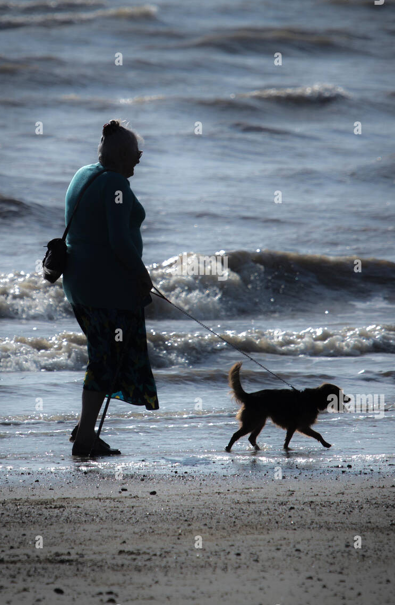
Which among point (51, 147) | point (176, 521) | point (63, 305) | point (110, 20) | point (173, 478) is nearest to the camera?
point (176, 521)

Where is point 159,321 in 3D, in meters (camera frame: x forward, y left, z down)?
(20.05, 0.45, 0.22)

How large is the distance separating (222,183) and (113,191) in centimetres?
2259

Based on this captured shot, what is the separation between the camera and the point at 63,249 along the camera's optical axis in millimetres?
9374

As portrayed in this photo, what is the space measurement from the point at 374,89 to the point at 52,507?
127ft

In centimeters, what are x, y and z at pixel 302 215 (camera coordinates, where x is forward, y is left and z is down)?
(2908, -180, -150)

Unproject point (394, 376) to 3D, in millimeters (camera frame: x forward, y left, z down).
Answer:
(15503, -1802, 672)

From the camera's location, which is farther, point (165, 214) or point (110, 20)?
point (110, 20)

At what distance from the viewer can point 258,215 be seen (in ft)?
93.8

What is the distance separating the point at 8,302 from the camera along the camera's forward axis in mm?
20065

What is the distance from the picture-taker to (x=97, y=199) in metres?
9.34

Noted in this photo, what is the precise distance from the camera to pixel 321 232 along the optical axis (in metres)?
27.5

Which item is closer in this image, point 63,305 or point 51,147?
point 63,305

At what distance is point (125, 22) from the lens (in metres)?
51.7

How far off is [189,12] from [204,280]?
33.3 metres

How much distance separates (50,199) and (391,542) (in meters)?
22.1

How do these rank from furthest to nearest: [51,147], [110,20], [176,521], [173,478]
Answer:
[110,20], [51,147], [173,478], [176,521]

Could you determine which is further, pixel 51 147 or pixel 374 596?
pixel 51 147

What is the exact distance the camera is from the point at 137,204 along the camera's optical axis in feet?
31.5

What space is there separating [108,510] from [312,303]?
617 inches

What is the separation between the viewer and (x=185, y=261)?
76.9ft

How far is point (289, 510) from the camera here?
7.49 metres

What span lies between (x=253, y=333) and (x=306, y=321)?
2.63 metres
